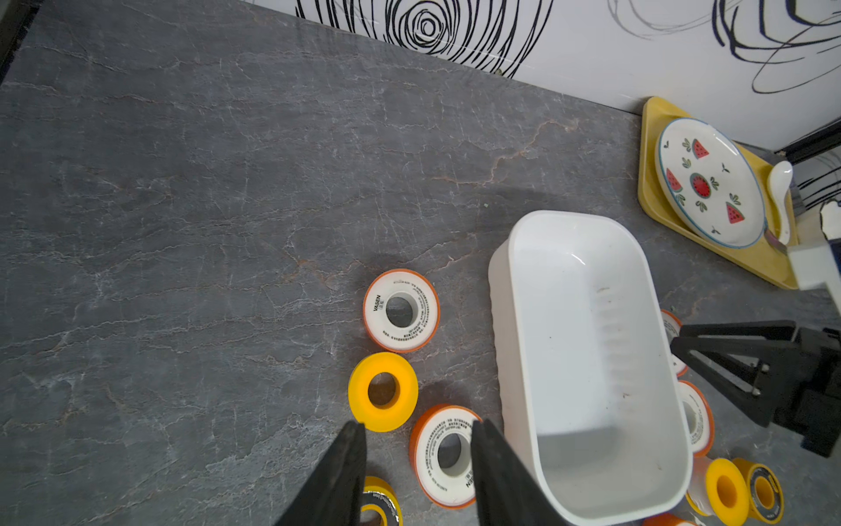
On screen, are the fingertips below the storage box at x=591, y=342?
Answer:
yes
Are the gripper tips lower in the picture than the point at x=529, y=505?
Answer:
no
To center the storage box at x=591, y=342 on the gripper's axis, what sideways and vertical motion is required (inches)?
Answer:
right 7.7 in and down 5.3 in
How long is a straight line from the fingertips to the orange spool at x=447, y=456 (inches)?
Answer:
approx. 8.1 in
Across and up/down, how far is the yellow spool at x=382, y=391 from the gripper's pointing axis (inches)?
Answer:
left 1.2 in and down 5.0 in
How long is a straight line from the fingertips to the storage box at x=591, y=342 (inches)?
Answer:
approx. 12.2 in
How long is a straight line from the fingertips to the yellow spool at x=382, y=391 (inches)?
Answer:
approx. 7.2 in
